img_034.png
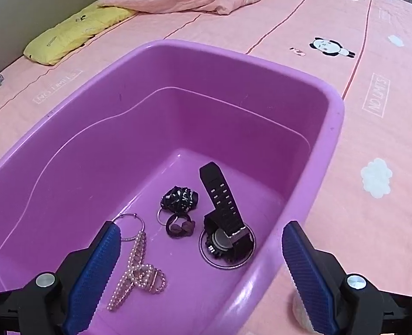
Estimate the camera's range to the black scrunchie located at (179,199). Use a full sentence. From where the picture was taken, the black scrunchie located at (179,199) is about 354 mm away.
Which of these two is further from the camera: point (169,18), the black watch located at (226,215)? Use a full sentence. Of point (169,18) and the black watch located at (226,215), the one with the larger depth is point (169,18).
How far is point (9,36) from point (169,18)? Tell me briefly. Straight-line distance, point (9,36) to point (169,18): 615 mm.
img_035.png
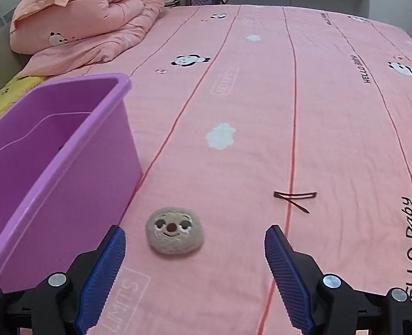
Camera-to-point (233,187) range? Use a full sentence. From where the picture was taken, point (233,187) is about 401 mm away.
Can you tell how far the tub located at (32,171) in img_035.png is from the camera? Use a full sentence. The tub located at (32,171) in img_035.png has a depth from the camera of 403 mm.
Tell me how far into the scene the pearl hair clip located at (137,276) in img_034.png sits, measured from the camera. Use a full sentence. The depth of the pearl hair clip located at (137,276) in img_034.png is 302 mm.
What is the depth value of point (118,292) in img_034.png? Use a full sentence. The distance between the lens and point (118,292) in img_034.png is 302 mm.
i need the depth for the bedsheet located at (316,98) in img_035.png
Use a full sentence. The bedsheet located at (316,98) in img_035.png is at a depth of 545 mm.
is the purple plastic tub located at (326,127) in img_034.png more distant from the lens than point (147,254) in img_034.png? No
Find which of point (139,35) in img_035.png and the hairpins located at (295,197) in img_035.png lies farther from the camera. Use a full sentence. Comparing point (139,35) in img_035.png with the hairpins located at (295,197) in img_035.png, the object at greater depth is point (139,35) in img_035.png.
